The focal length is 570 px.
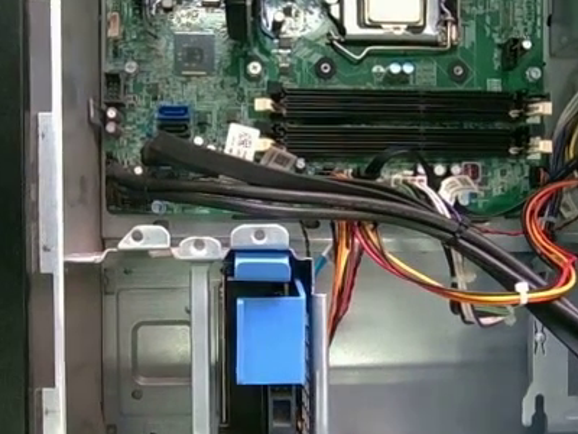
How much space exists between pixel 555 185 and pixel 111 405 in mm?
265

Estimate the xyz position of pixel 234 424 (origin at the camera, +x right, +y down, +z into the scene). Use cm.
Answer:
(-1.7, 6.4, 17.1)

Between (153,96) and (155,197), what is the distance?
76 mm

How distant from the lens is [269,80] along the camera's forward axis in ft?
1.031

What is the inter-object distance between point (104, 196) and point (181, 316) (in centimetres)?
7.8

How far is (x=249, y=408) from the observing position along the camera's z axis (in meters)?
0.172

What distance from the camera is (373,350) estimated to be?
0.331m

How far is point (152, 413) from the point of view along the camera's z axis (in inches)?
12.34

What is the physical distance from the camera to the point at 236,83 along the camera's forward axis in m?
0.315

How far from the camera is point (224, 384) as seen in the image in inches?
6.80

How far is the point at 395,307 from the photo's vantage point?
0.334m

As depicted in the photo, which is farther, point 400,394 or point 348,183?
point 400,394

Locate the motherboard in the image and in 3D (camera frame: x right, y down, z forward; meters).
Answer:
(312, 29), at (0.013, -0.102, 0.321)

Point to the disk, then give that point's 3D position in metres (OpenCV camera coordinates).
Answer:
(269, 334), at (-0.006, 0.035, 0.169)

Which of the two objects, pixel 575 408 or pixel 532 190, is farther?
pixel 532 190

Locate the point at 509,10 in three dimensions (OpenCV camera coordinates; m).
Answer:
(0.125, -0.116, 0.334)

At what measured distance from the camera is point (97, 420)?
28.5 cm

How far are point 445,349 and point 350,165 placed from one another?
0.403 ft

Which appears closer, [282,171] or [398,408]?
[282,171]
